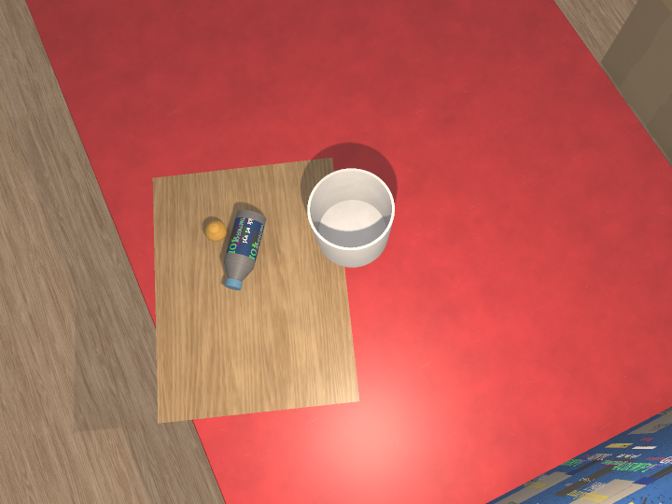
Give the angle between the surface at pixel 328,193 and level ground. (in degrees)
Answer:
87
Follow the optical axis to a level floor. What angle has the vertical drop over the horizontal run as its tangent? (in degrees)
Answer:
73
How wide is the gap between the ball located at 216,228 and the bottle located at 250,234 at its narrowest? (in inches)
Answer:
0.5
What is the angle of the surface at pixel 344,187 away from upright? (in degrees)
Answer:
3
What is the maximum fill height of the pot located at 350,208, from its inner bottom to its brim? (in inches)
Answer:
4.7
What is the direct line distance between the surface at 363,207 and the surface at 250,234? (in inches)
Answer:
8.5
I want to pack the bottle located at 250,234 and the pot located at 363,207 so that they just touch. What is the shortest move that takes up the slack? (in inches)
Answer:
3.6
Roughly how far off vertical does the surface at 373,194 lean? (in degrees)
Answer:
3
